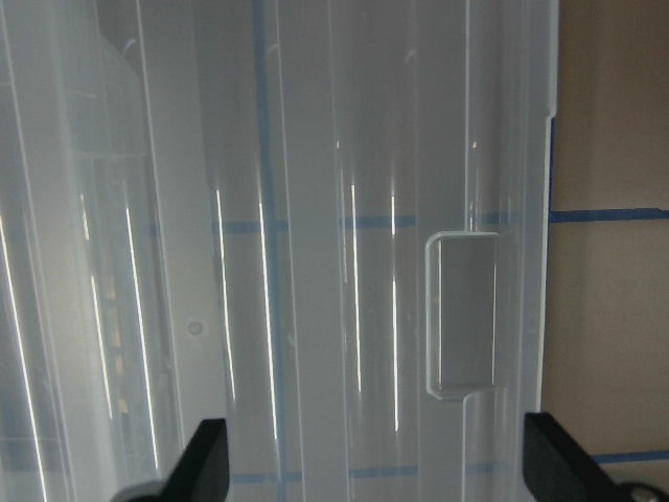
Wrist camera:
From the point at (613, 449), how far is the point at (358, 218)? In cm, please. Roughly is fine. Say it as you would aloud.
thirty-four centimetres
Measure the point at (326, 304) to the point at (393, 303), straight line. In cm, please. Roughly is fine. Say it as you would aloud.
six centimetres
Estimate the camera's range to the point at (393, 303). In cm, please. Roughly is fine. Say it as you would aloud.
forty-four centimetres
depth of the point at (358, 218)
In cm, please. Roughly is fine. Say it as you would aloud.
forty-two centimetres
